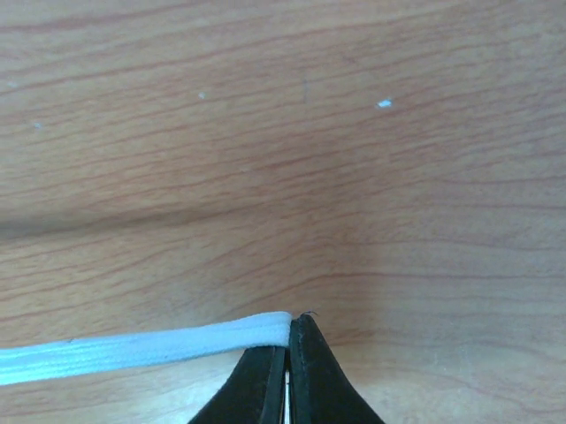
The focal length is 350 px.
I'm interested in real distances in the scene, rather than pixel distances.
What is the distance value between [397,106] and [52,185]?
11.7 centimetres

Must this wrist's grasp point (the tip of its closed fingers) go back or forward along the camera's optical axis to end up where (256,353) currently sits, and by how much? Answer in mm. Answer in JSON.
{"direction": "back", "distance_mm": 27}

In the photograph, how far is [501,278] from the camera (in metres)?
0.104

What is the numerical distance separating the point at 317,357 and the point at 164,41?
0.346ft

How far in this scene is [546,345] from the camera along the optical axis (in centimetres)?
10.3

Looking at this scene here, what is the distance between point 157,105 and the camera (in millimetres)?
113

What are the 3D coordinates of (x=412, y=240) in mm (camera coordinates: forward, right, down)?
(106, 40, 9)

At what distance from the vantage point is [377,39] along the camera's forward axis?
10.5 centimetres

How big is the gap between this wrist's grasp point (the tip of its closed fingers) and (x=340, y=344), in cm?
2.4

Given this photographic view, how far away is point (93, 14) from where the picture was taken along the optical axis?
0.375 ft

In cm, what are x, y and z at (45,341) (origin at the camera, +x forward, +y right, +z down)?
(12.0, -8.3, 4.6)

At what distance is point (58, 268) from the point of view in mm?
119

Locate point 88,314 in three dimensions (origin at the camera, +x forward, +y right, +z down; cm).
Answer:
(11.8, -6.7, 3.5)

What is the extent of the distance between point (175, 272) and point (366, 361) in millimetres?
68

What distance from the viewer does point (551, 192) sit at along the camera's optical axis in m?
0.102

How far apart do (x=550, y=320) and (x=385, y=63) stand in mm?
92

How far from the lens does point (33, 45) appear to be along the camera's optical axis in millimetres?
117

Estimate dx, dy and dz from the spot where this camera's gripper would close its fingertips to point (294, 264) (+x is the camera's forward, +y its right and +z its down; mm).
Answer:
(15, 2, -17)

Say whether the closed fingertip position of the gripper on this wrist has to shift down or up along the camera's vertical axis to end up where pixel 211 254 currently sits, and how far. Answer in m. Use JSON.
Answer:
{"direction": "up", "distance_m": 0.020}

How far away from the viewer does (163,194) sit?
0.114 m

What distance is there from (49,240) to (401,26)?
0.443 ft

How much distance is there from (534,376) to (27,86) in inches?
7.44
